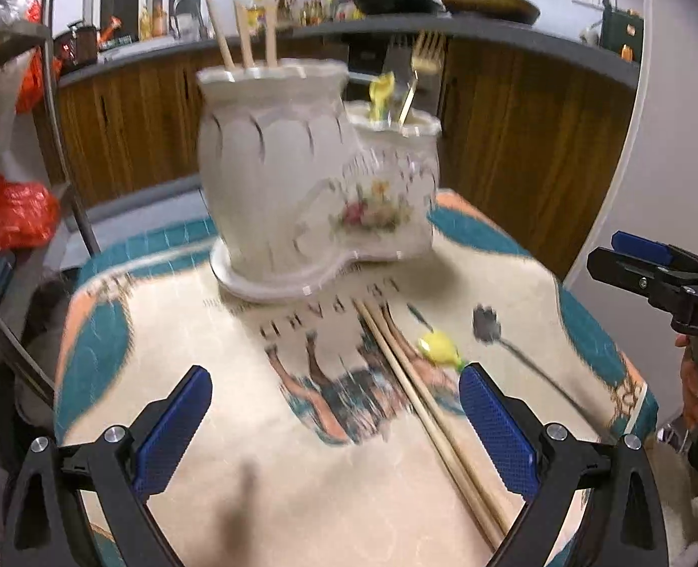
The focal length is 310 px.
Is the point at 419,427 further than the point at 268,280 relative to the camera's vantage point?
No

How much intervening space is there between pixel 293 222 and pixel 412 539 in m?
0.174

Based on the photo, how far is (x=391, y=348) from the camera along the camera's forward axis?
192 mm

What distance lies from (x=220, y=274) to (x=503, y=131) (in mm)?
567

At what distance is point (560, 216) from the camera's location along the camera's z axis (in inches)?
17.95

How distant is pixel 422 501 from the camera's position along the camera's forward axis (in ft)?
0.397

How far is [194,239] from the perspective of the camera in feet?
0.803

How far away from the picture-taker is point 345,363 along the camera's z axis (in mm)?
183

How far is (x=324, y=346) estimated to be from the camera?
0.628 feet

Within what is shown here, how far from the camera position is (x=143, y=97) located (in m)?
0.967

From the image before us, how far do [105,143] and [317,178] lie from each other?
1489 mm

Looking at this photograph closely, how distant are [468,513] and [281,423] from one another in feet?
0.362

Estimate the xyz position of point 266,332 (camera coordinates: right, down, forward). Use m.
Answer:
(-0.054, 0.032, 0.195)

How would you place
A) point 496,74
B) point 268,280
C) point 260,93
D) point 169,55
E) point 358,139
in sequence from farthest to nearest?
1. point 169,55
2. point 496,74
3. point 268,280
4. point 358,139
5. point 260,93

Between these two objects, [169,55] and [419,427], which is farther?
[169,55]

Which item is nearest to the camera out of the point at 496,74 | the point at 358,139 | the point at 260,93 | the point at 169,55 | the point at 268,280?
the point at 260,93

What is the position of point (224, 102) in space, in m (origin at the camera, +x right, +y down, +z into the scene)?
(-0.059, -0.088, 0.122)

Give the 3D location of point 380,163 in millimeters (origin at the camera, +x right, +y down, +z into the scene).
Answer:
(21, -75, 183)

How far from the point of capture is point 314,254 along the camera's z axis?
192 mm

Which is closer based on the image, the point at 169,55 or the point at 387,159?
the point at 387,159

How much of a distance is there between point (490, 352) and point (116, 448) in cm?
21.2

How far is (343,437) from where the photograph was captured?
0.482 feet

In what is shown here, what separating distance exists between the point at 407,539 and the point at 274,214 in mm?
176
